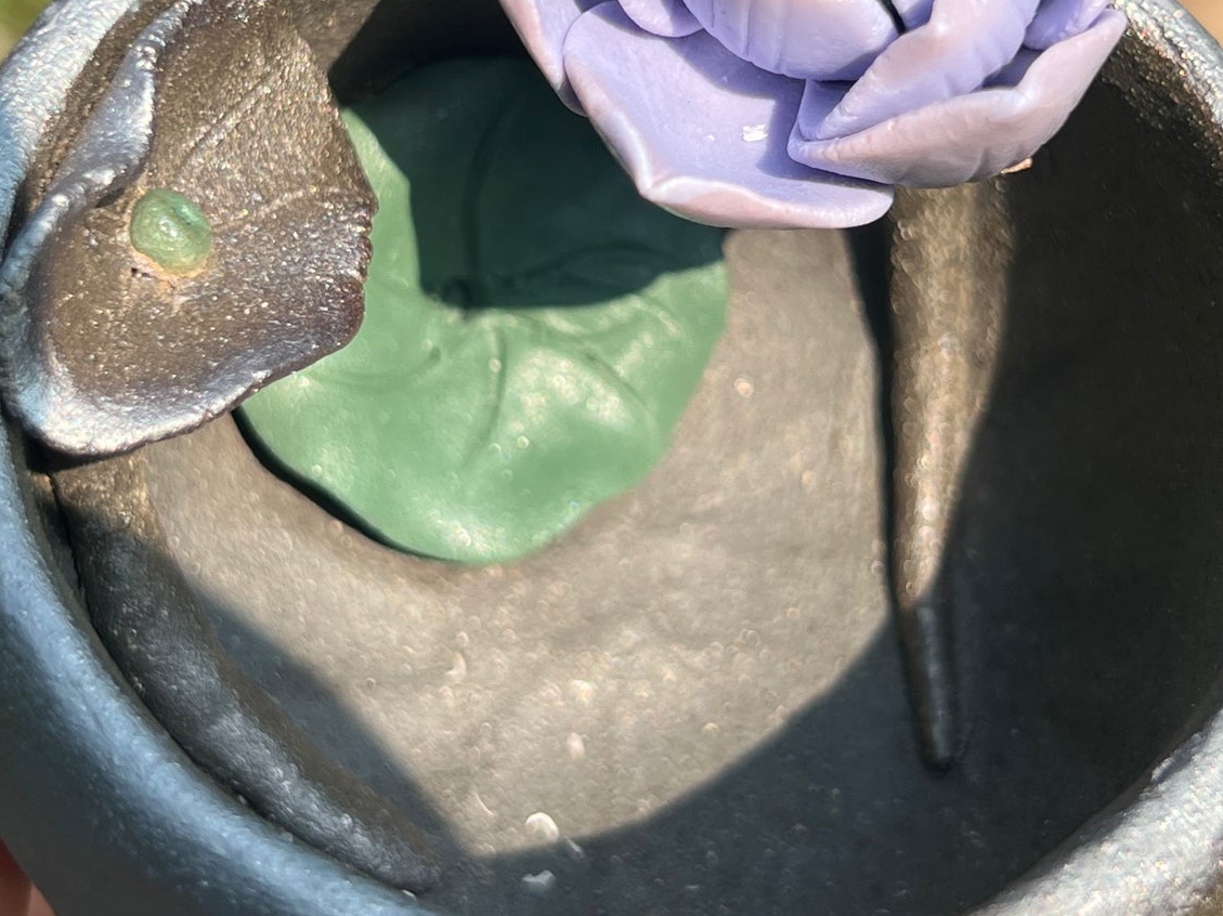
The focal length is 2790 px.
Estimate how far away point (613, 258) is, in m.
0.190
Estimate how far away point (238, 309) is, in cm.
16.5
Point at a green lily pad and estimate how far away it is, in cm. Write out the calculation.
Pixel: (497, 326)
Edges: (434, 551), (560, 105)
Apparent size = √((560 - 434)² + (551 - 105)²) = 463 px
True size ≈ 3.1 cm
Distance = focal length · true size / apparent size = 2790 · 3.1 / 463 = 18.7 cm
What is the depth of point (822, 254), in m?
0.196
